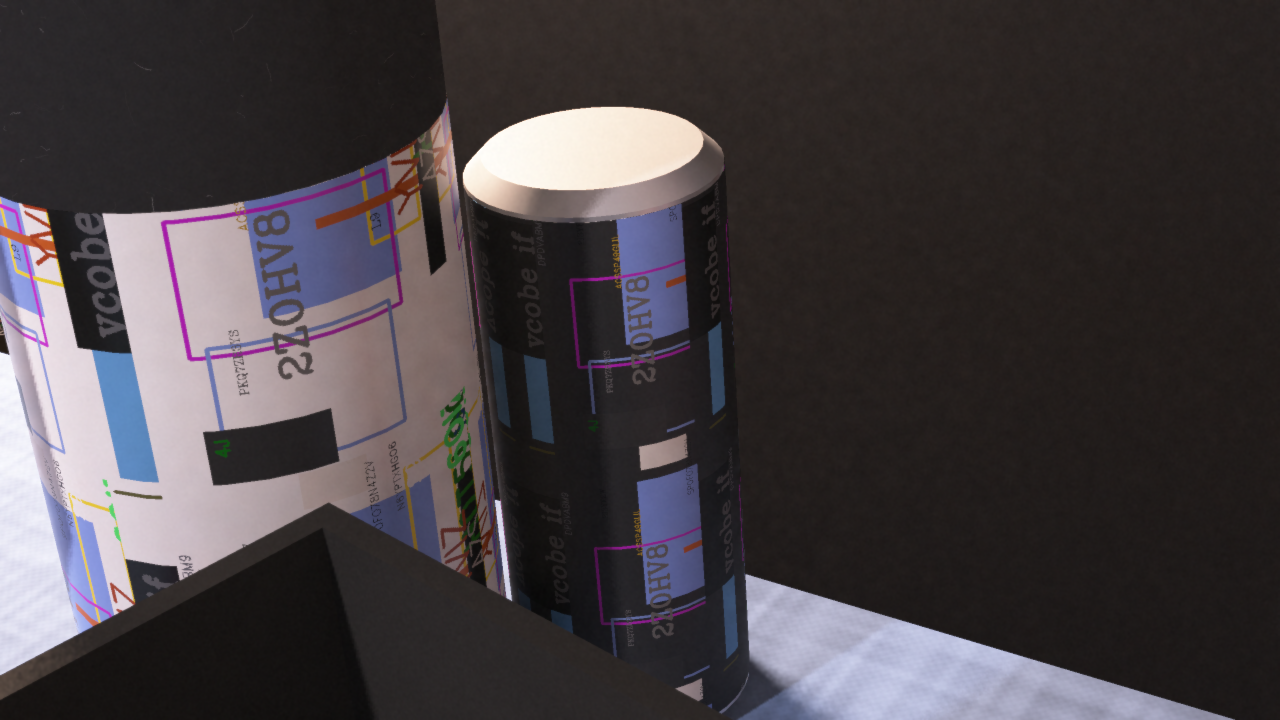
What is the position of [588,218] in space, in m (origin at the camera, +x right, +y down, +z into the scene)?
(-0.010, -0.027, 0.371)

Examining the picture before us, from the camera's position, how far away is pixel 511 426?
1.323 ft

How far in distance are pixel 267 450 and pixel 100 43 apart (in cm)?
7.8

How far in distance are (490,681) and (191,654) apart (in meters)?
0.04

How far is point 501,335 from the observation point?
393 millimetres

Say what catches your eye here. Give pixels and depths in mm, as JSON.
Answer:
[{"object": "can", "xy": [616, 386], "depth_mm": 388}]

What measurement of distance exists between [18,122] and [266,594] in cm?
9.1

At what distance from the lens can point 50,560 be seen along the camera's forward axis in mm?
519

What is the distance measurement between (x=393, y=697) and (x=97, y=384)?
8.3 cm

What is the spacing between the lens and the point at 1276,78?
544 millimetres

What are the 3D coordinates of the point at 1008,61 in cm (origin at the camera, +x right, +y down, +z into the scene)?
(11.1, -9.0, 58.7)

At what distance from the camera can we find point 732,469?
41.6cm

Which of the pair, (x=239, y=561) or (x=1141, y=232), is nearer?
(x=239, y=561)

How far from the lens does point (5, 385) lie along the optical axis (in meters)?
0.61

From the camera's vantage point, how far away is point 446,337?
0.36m

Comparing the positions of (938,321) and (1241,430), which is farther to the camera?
(938,321)

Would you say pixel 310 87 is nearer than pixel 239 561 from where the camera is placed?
No

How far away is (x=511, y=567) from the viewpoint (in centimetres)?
42.8
